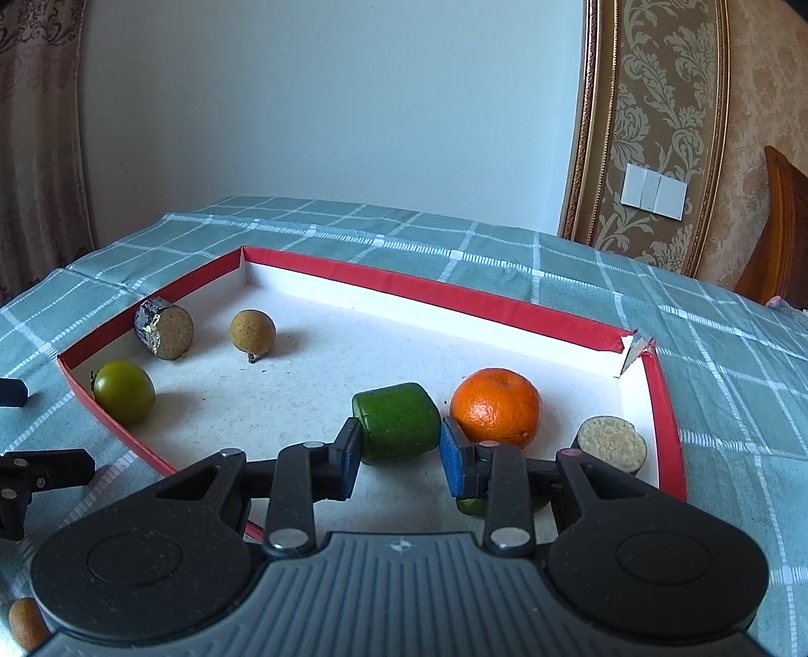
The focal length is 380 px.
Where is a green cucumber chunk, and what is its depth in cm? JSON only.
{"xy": [397, 422], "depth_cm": 13.7}
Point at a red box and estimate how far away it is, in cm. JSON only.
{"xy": [664, 414], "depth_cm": 15.9}
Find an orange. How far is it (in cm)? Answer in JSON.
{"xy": [496, 407], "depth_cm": 15.7}
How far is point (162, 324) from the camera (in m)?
0.200
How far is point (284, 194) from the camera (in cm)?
78.3
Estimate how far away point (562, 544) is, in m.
0.052
